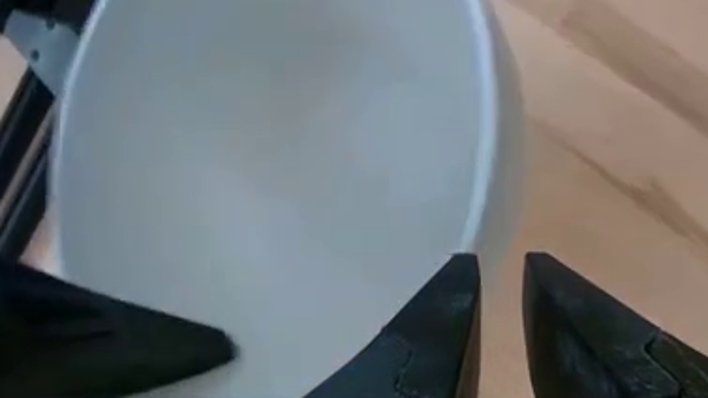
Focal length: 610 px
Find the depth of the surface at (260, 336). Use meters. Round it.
0.19 m.
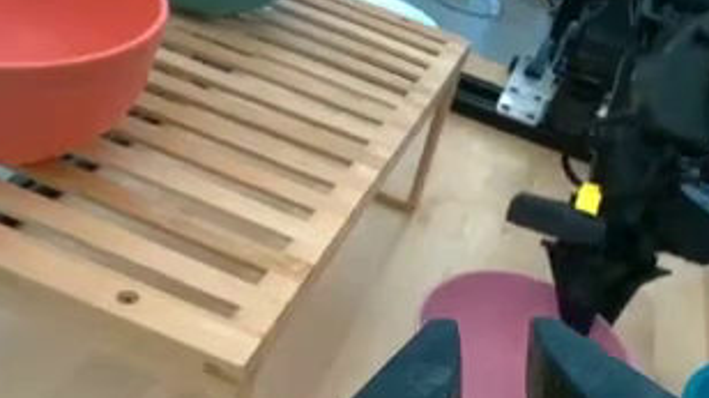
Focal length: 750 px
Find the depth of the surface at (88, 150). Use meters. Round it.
0.38 m.
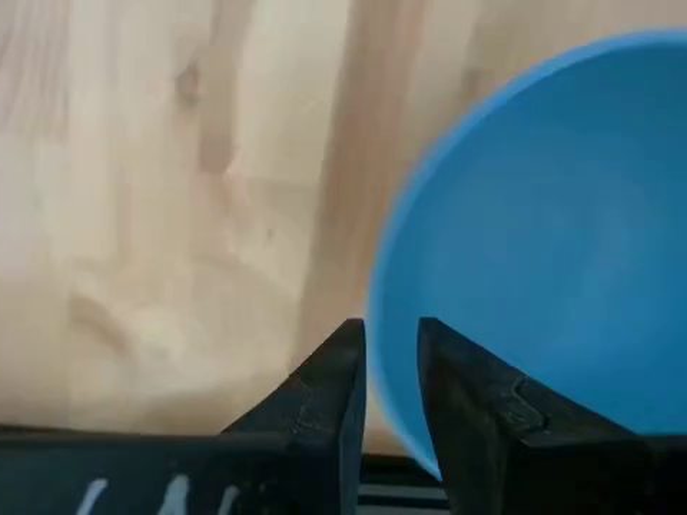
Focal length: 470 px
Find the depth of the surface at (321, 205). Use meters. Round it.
0.19 m.
